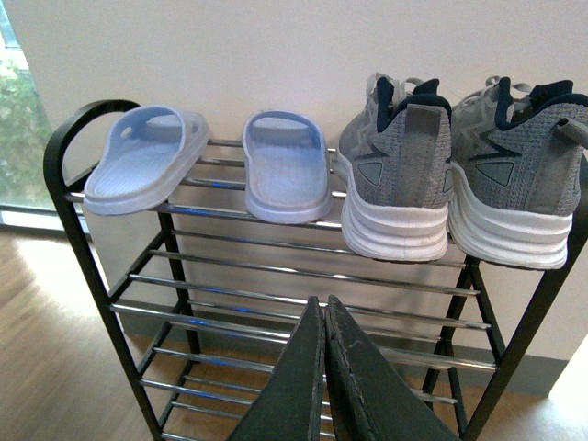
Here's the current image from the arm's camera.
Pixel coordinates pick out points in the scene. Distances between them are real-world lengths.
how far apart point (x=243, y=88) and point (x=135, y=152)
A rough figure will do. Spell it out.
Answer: Sixteen centimetres
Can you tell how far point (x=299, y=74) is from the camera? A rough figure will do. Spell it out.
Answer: Forty-five centimetres
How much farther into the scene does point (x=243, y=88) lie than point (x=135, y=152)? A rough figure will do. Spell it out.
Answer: Seven centimetres
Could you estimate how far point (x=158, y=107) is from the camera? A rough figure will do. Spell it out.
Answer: Thirty-nine centimetres
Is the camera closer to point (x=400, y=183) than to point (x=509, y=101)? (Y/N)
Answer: Y
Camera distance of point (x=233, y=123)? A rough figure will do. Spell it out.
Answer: Fifty centimetres
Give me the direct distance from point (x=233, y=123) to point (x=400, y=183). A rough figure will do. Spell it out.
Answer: Thirty-three centimetres
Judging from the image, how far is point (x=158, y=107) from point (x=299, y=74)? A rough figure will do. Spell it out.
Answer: Seventeen centimetres
